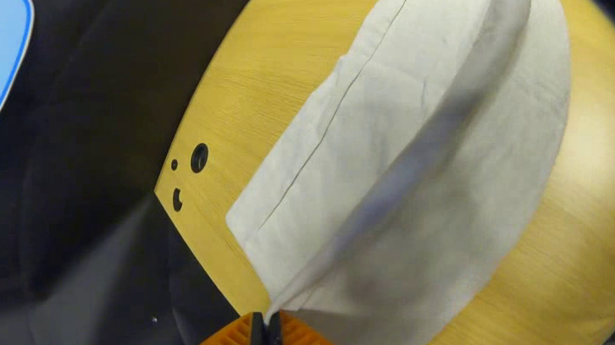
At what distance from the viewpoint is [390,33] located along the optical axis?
0.263 metres

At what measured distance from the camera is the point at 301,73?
347 mm

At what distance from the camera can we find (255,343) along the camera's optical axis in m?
0.087

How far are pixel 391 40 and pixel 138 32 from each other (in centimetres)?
37.8

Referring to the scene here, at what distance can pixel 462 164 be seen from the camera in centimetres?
17.9

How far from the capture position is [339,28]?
0.324 m

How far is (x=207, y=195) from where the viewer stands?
407 millimetres

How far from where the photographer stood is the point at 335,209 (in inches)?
10.32

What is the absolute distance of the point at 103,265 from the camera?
1.322 feet

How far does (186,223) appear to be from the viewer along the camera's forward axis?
427 mm

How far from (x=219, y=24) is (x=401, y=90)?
439 millimetres

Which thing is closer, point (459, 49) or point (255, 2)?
point (459, 49)

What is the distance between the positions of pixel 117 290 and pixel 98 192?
236mm

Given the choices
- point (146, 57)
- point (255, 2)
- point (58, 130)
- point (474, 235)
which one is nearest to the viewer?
point (474, 235)

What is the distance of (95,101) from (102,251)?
1.125 feet

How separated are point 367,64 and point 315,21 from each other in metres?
0.157

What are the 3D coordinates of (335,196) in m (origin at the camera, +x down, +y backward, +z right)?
(0.027, -0.266, 0.028)

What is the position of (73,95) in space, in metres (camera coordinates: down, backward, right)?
(-0.145, -0.278, -0.340)

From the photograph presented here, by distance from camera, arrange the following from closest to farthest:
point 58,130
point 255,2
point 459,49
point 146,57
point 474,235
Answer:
point 474,235, point 459,49, point 58,130, point 146,57, point 255,2

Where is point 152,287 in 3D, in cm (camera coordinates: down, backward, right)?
(27.8, -46.2, -32.8)

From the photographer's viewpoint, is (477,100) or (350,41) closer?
(477,100)

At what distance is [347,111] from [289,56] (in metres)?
0.166

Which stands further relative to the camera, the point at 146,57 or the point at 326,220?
the point at 146,57
